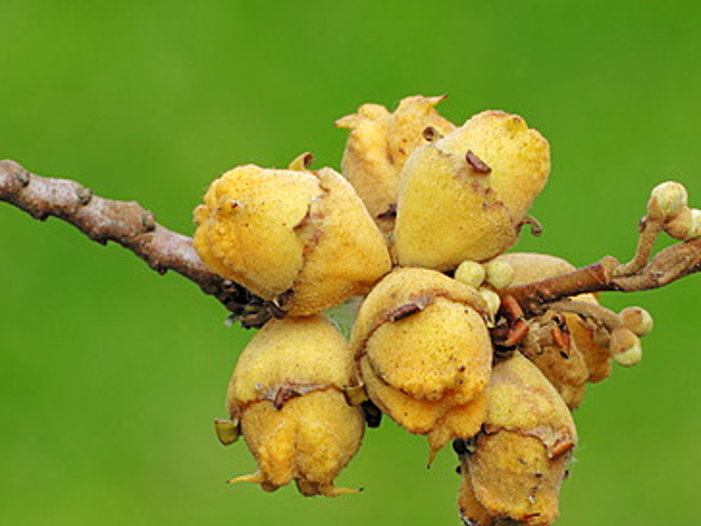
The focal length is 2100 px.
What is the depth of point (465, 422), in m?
0.139
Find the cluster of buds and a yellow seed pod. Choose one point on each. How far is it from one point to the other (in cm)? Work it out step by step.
Cluster of buds: at (418, 309), depth ≈ 13.7 cm
Yellow seed pod: at (291, 236), depth ≈ 13.9 cm
Gap in the image plane ≈ 1.0 cm
Depth gap = 13.9 − 13.7 = 0.2 cm
Distance = √(gap in the image plane² + depth gap²) = √(1.0² + 0.2²) = 1.0 cm
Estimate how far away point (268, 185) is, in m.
0.140
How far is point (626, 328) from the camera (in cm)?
14.7
